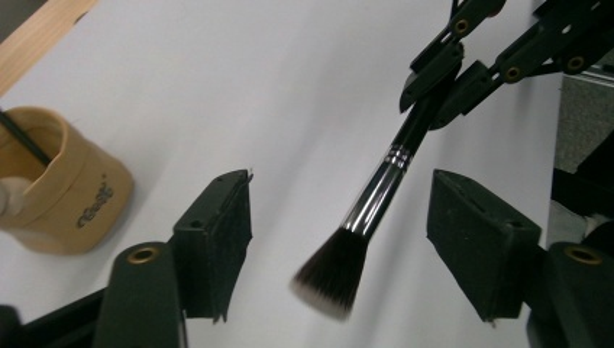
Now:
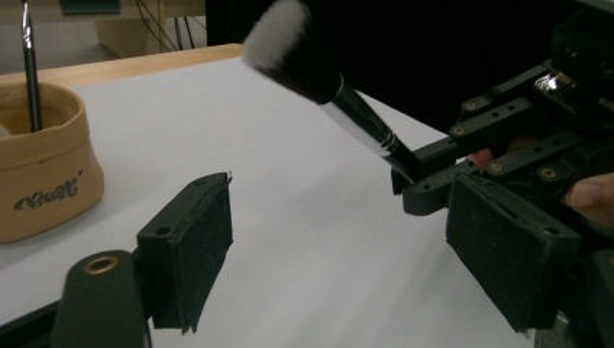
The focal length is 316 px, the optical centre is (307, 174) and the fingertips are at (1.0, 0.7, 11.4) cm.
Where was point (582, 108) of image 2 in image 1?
out of view
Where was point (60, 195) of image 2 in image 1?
[102, 201]
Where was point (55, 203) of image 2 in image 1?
[103, 208]
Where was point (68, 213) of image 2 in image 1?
[117, 209]
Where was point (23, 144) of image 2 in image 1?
[46, 183]
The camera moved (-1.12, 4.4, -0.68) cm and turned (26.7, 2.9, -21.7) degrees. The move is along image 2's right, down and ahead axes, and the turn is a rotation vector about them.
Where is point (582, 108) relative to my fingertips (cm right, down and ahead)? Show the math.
Match in image 1: out of view, so can't triangulate
Depth by eye ≈ 16.2 cm
Right of the camera ≈ 14.3 cm
Down from the camera ≈ -3.4 cm
Offset = (right, down, depth) − fingertips = (14.3, -3.4, 16.2) − (1.0, 0.7, 11.4) = (13.3, -4.1, 4.8) cm
Between the fingers? no
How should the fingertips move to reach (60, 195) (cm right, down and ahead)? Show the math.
Match in image 1: (102, 201)
Lens distortion: small
Corrected for the turn = (102, 201) rotated by (-26.7, -2.9, 21.7) degrees = (32, 268)
Parallax in y = 268 − 195 = 73 px
Pixels from centre = 268 − 174 = 94 px
Depth = (focal length × move down − pixels from centre × move ahead) ÷ parallax = (316 × 4.4 − 94 × (-0.68)) ÷ 73 = (1390.4 − (-63.92)) ÷ 73 = 1454.32 ÷ 73 = 19.9 cm
Right of the camera ≈ -15.8 cm
Down from the camera ≈ 1.3 cm
Offset = (right, down, depth) − fingertips = (-15.8, 1.3, 19.9) − (1.0, 0.7, 11.4) = (-16.8, 0.6, 8.5) cm
Between the fingers? no
